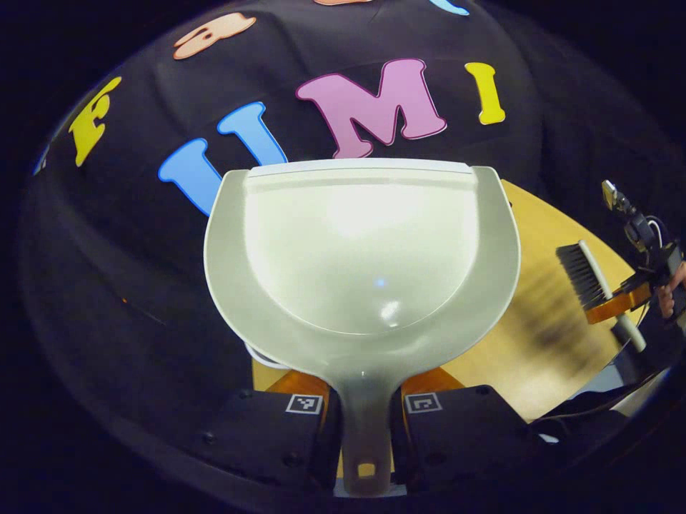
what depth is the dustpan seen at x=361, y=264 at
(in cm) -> 14.3 centimeters
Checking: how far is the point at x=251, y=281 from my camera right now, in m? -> 0.139 meters
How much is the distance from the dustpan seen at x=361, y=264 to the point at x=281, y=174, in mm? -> 88 millimeters
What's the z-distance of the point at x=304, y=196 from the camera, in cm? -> 14.7 centimeters
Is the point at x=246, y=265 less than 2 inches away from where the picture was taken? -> no
